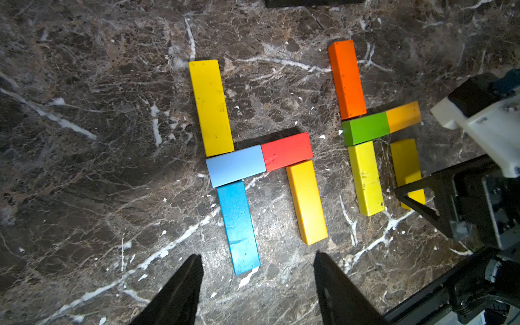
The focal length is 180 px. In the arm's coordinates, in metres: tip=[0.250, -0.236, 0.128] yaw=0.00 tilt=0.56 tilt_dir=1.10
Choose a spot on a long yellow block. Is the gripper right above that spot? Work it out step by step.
Long yellow block: pixel (306, 199)
Spot straight below the gripper: (229, 212)
Error right in the picture ~ 0.089 m
Error up in the picture ~ 0.008 m
Picture right, in the arm's axes = (cos(yaw), sin(yaw)) = (cos(0.00), sin(0.00)) = (1.000, 0.000)
Picture up, in the arm's axes = (-sin(yaw), cos(yaw)) = (0.000, 1.000)
Move = error right * picture right + error up * picture up = 0.089 * (1.000, 0.000) + 0.008 * (0.000, 1.000) = (0.089, 0.008) m
New position = tip + move = (0.250, -0.236) + (0.089, 0.008) = (0.339, -0.228) m
Length of the move = sqrt(0.089**2 + 0.008**2) = 0.089 m
Lined up (within 0.02 m)? 0.089 >= 0.02, so no
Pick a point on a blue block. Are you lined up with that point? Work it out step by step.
Blue block: pixel (233, 203)
Spot straight below the gripper: (229, 212)
Error right in the picture ~ 0.004 m
Error up in the picture ~ 0.008 m
Picture right, in the arm's axes = (cos(yaw), sin(yaw)) = (cos(0.00), sin(0.00)) = (1.000, 0.000)
Picture up, in the arm's axes = (-sin(yaw), cos(yaw)) = (0.000, 1.000)
Move = error right * picture right + error up * picture up = 0.004 * (1.000, 0.000) + 0.008 * (0.000, 1.000) = (0.004, 0.008) m
New position = tip + move = (0.250, -0.236) + (0.004, 0.008) = (0.254, -0.228) m
Length of the move = sqrt(0.004**2 + 0.008**2) = 0.009 m
Lined up (within 0.02 m)? 0.009 < 0.02, so yes
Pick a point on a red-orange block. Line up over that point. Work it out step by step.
Red-orange block: pixel (342, 51)
Spot straight below the gripper: (229, 212)
Error right in the picture ~ 0.139 m
Error up in the picture ~ 0.178 m
Picture right, in the arm's axes = (cos(yaw), sin(yaw)) = (cos(0.00), sin(0.00)) = (1.000, 0.000)
Picture up, in the arm's axes = (-sin(yaw), cos(yaw)) = (0.000, 1.000)
Move = error right * picture right + error up * picture up = 0.139 * (1.000, 0.000) + 0.178 * (0.000, 1.000) = (0.139, 0.178) m
New position = tip + move = (0.250, -0.236) + (0.139, 0.178) = (0.389, -0.058) m
Length of the move = sqrt(0.139**2 + 0.178**2) = 0.226 m
Lined up to begin with (within 0.02 m)? 0.226 >= 0.02, so no
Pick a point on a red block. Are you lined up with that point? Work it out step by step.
Red block: pixel (289, 150)
Spot straight below the gripper: (229, 212)
Error right in the picture ~ 0.068 m
Error up in the picture ~ 0.061 m
Picture right, in the arm's axes = (cos(yaw), sin(yaw)) = (cos(0.00), sin(0.00)) = (1.000, 0.000)
Picture up, in the arm's axes = (-sin(yaw), cos(yaw)) = (0.000, 1.000)
Move = error right * picture right + error up * picture up = 0.068 * (1.000, 0.000) + 0.061 * (0.000, 1.000) = (0.068, 0.061) m
New position = tip + move = (0.250, -0.236) + (0.068, 0.061) = (0.318, -0.175) m
Length of the move = sqrt(0.068**2 + 0.061**2) = 0.091 m
Lined up (within 0.02 m)? 0.091 >= 0.02, so no
